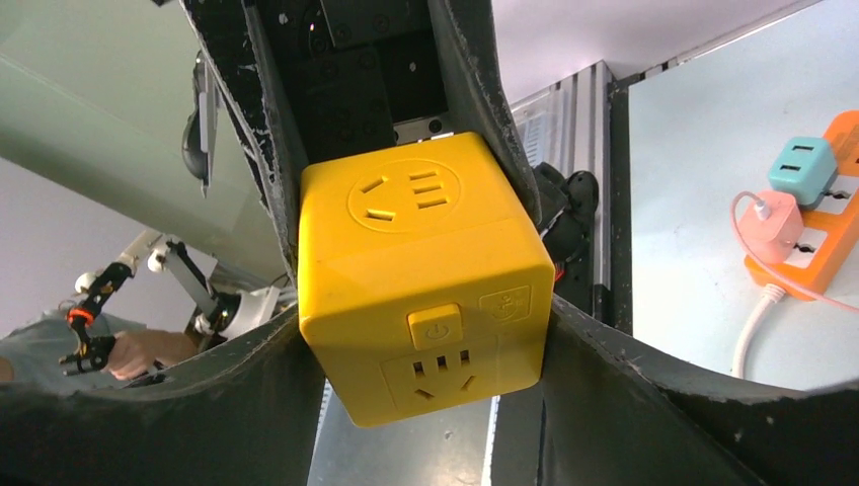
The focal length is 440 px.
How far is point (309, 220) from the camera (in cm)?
11.6
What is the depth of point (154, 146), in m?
1.507
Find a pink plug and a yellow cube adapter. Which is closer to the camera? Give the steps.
Pink plug: pixel (771, 222), depth: about 32.1 cm
Yellow cube adapter: pixel (427, 268), depth: about 10.1 cm
Comparison: 10.1 < 32.1
Closer to the camera: yellow cube adapter
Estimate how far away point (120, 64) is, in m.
1.225
